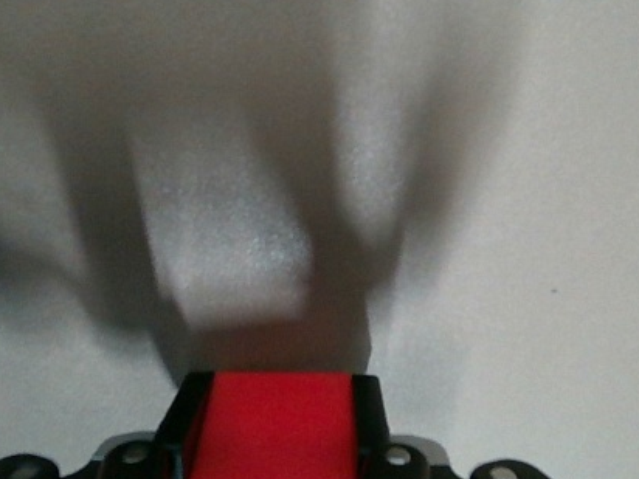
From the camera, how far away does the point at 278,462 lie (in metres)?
0.123

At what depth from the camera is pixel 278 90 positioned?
11.3cm

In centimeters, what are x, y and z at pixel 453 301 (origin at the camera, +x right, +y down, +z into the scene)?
(3.3, 1.5, 15.0)

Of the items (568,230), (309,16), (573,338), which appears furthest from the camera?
(573,338)

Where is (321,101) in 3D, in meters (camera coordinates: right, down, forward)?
(0.000, -0.027, 0.115)

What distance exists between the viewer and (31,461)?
0.377 ft

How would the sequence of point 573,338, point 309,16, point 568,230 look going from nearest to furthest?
point 309,16
point 568,230
point 573,338

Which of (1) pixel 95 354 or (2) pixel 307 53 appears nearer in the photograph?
(2) pixel 307 53

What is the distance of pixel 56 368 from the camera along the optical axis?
0.148 m

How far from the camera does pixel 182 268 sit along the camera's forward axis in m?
0.135

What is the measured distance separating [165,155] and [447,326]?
0.082m

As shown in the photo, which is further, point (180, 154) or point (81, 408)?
point (81, 408)

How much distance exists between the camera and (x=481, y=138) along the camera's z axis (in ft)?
0.404

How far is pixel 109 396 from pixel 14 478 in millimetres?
47

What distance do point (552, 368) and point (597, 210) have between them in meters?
0.053

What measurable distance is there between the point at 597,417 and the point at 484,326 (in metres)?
0.060

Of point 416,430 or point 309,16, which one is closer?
point 309,16

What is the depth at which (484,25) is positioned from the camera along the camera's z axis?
4.29 inches

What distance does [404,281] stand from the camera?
0.144 meters

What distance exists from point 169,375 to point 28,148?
0.068 metres

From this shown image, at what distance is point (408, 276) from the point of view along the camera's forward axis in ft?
0.470

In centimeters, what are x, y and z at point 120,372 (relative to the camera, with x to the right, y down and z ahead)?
(-5.0, 3.3, 15.1)

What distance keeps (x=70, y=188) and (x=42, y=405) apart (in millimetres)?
67
